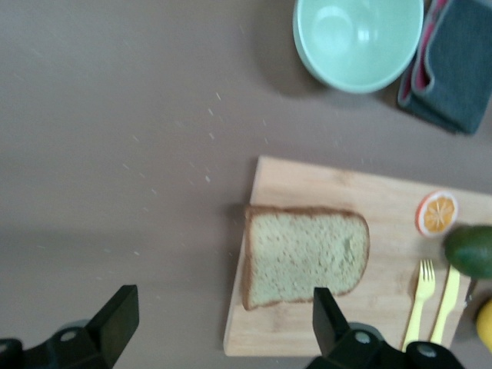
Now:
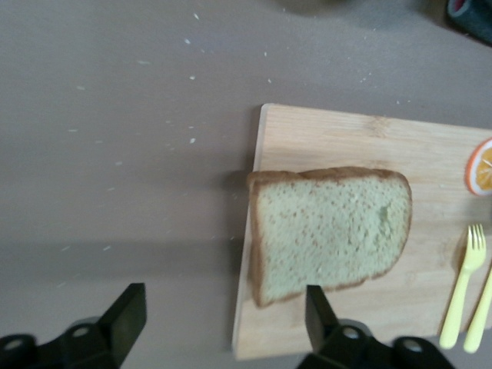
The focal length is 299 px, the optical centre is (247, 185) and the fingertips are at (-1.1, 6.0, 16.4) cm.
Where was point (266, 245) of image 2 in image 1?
[255, 260]
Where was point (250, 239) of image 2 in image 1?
[243, 255]
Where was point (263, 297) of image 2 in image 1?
[250, 302]
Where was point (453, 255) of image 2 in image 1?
[408, 284]
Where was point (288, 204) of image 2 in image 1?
[273, 230]
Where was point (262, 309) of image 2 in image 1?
[249, 312]
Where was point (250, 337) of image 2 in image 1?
[238, 336]
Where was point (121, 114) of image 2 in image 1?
[160, 157]
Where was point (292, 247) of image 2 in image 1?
[274, 264]
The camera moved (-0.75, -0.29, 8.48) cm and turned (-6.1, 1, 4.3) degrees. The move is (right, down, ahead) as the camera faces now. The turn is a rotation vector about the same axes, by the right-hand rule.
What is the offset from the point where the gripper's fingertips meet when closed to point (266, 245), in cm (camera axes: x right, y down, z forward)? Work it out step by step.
In image 1: (255, 260)
Lens distortion: small
Without the rotation = (255, 260) rotated by (6.1, -1, -4.3) degrees = (254, 226)
Parallax in y = 226 − 245 = -19 px
Pixels from centre = 226 − 185 = 41 px
Depth = (focal length × move down − pixels from centre × move ahead) / parallax = (299 × (-0.29) − 41 × 8.48) / (-19) = (-86.71 − 347.68) / (-19) = -434.39 / (-19) = 22.9 cm
Right of the camera = (x − centre x) × depth / focal length = (266 − 247) × 22.9 / 299 = 1.5 cm
Down from the camera = (y − centre y) × depth / focal length = (245 − 185) × 22.9 / 299 = 4.6 cm
Offset = (right, down, depth) − fingertips = (1.5, 4.6, 22.9) − (-1.1, 6.0, 16.4) = (2.6, -1.4, 6.5) cm
Between the fingers? no
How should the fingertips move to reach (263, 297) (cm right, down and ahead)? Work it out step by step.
In image 1: (250, 302)
Lens distortion: small
Without the rotation = (250, 302) rotated by (6.1, -1, -4.3) degrees = (252, 266)
Parallax in y = 266 − 297 = -31 px
Pixels from centre = 266 − 185 = 81 px
Depth = (focal length × move down − pixels from centre × move ahead) / parallax = (299 × (-0.29) − 81 × 8.48) / (-31) = (-86.71 − 686.88) / (-31) = -773.59 / (-31) = 25.0 cm
Right of the camera = (x − centre x) × depth / focal length = (263 − 247) × 25.0 / 299 = 1.3 cm
Down from the camera = (y − centre y) × depth / focal length = (297 − 185) × 25.0 / 299 = 9.4 cm
Offset = (right, down, depth) − fingertips = (1.3, 9.4, 25.0) − (-1.1, 6.0, 16.4) = (2.4, 3.4, 8.6) cm
Between the fingers? no
